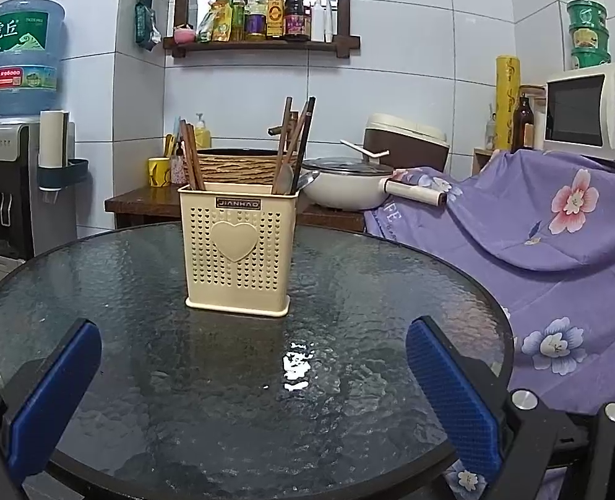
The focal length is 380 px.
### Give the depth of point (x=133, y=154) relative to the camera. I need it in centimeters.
121.9

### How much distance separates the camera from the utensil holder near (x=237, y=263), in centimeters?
45.9

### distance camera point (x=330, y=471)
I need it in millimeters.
252

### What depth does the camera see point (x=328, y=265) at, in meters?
0.680

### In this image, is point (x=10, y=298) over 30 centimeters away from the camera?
Yes

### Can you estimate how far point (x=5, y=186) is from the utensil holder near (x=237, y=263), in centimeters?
89.5

